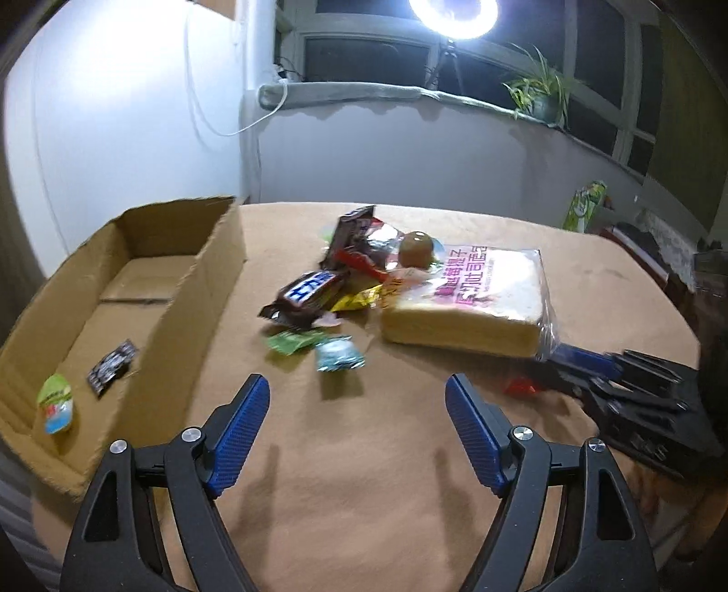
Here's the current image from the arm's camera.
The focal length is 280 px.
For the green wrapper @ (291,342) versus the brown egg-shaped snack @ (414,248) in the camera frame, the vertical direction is down.
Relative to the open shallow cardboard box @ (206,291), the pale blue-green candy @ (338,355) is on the right in the image.
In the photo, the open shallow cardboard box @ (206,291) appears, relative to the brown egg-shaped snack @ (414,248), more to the left.
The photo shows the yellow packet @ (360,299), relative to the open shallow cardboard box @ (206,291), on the right.
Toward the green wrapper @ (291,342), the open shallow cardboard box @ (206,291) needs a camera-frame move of 5.9 centimeters to the right, 3.4 centimeters down and 1.0 centimeters forward.
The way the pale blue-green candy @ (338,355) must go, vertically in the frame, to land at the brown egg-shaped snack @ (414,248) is up.
